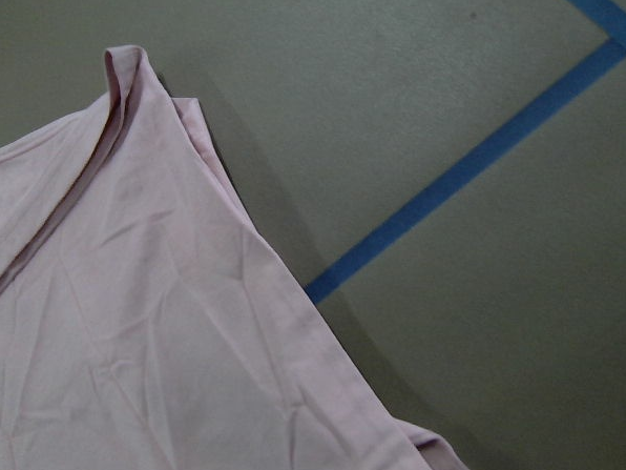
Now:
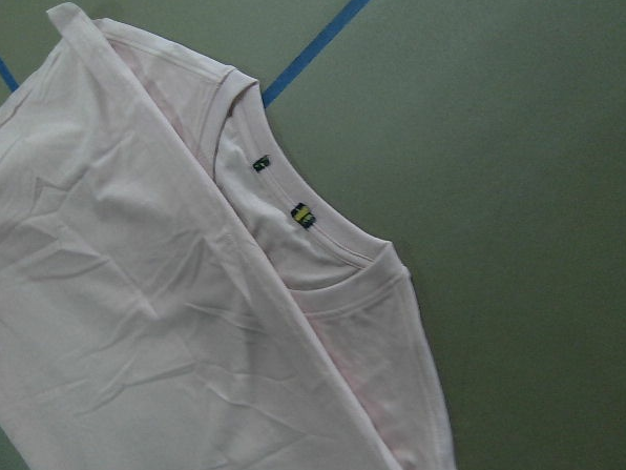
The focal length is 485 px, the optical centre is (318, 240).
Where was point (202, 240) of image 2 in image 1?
out of view
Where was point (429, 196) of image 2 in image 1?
out of view
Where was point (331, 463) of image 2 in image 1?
out of view
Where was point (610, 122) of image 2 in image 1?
out of view
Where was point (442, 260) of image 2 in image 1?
out of view
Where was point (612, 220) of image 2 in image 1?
out of view
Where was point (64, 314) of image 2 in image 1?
out of view
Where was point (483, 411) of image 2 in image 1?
out of view
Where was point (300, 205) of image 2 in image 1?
out of view
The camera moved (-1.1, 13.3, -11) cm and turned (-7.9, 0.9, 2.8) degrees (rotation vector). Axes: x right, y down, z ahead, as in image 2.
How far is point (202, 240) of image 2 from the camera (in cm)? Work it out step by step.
Match in image 1: out of view, so can't triangulate
Estimated depth: about 36.6 cm
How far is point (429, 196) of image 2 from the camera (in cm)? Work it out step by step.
Match in image 1: out of view, so can't triangulate
Estimated depth: about 30.6 cm
